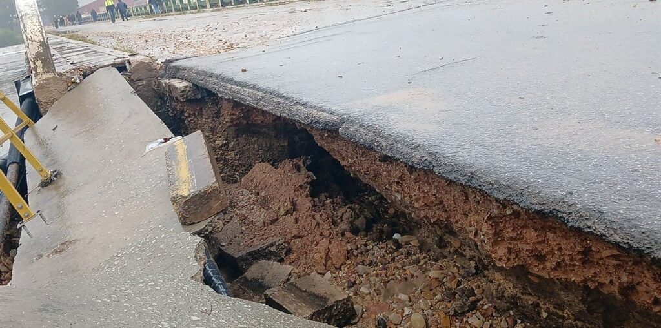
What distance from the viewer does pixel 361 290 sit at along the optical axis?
233cm

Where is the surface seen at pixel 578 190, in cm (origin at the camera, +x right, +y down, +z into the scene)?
(75, 8, 142)

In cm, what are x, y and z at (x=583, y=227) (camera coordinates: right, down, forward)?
(71, 18, 133)

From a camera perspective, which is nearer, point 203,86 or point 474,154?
point 474,154

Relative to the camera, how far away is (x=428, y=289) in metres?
2.26

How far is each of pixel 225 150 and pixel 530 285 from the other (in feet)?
8.72

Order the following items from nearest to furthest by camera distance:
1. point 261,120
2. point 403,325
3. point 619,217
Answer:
1. point 619,217
2. point 403,325
3. point 261,120

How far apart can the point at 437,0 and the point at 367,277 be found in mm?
7016

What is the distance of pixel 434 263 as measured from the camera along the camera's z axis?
7.93 ft

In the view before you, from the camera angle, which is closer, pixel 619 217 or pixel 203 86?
pixel 619 217

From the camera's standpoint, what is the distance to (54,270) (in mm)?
2293

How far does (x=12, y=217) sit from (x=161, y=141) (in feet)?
5.73

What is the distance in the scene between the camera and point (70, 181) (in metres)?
3.23

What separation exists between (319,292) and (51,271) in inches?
51.5

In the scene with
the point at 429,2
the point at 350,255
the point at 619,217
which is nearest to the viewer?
the point at 619,217

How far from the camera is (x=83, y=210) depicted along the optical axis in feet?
9.09

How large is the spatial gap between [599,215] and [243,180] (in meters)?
2.51

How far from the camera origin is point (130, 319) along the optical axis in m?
1.57

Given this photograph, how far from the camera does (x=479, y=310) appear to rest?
2.09 m

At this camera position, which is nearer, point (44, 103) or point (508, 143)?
point (508, 143)

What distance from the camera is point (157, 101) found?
15.6ft

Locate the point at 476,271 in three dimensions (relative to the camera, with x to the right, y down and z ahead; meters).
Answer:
(0.71, 0.53, 2.31)

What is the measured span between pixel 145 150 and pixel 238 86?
30.1 inches
